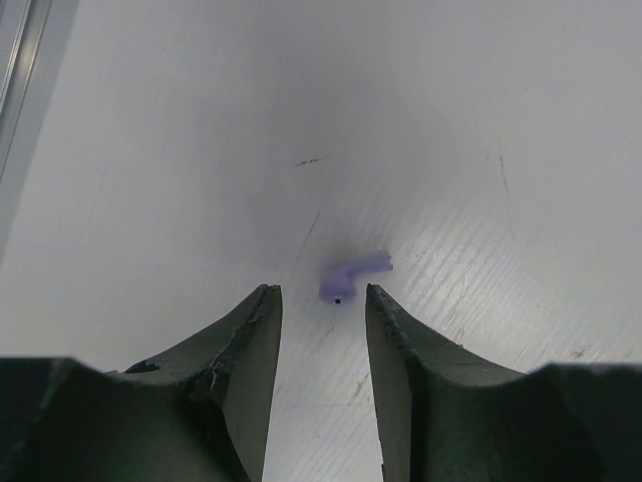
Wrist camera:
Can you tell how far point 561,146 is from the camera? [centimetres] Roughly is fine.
About 15 cm.
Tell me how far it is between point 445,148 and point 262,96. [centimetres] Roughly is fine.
About 7 cm.
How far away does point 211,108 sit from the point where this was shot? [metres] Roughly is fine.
About 0.15 m.
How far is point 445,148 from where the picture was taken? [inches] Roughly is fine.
About 6 in.
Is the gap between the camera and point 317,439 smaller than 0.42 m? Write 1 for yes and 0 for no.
1
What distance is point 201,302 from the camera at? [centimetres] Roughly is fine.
About 17 cm.
